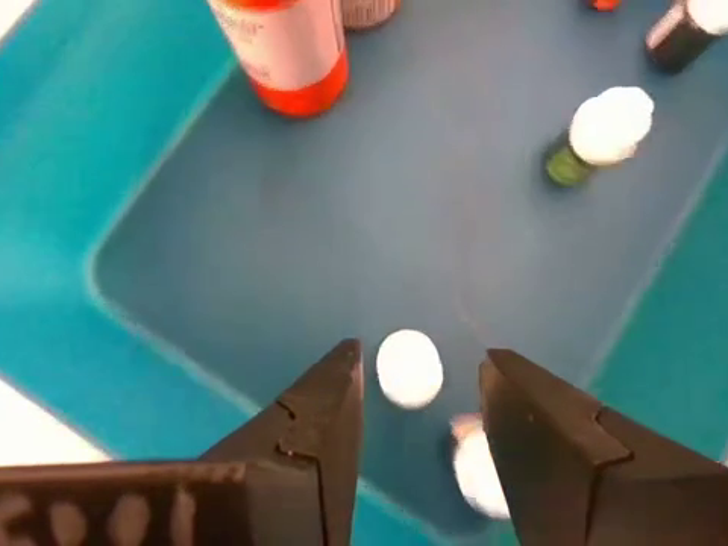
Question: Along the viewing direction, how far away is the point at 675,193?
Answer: 17.3 centimetres

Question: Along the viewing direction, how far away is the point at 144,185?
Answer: 17.5 centimetres

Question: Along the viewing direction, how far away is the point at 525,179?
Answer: 17.4 centimetres

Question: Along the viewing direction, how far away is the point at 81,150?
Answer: 14.2 centimetres

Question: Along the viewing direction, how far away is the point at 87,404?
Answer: 11.4 centimetres

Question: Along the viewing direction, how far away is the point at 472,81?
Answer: 17.9 centimetres

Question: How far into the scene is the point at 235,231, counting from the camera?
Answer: 17.3 centimetres

